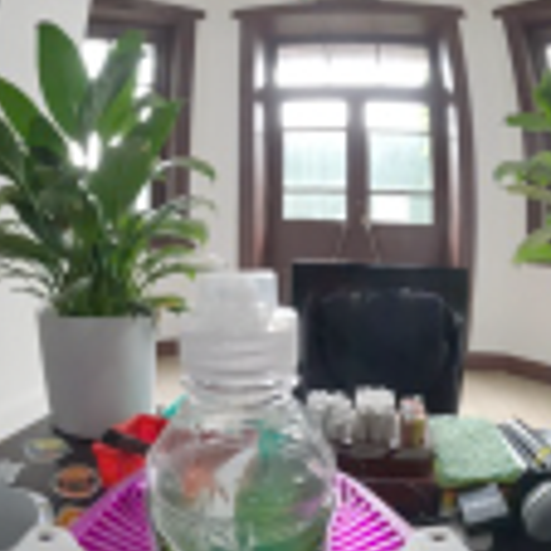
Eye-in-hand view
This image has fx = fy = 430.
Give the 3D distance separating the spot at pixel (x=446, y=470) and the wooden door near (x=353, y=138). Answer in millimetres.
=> 3386 mm
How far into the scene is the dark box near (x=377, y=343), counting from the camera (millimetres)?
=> 863 mm
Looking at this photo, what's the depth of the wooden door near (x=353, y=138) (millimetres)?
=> 3423 mm
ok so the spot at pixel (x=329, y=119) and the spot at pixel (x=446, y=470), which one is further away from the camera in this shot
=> The spot at pixel (x=329, y=119)
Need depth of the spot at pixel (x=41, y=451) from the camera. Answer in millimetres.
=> 416 mm
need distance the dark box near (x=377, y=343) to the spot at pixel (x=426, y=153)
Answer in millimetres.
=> 2934 mm
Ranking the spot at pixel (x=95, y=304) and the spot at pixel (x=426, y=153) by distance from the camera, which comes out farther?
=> The spot at pixel (x=426, y=153)
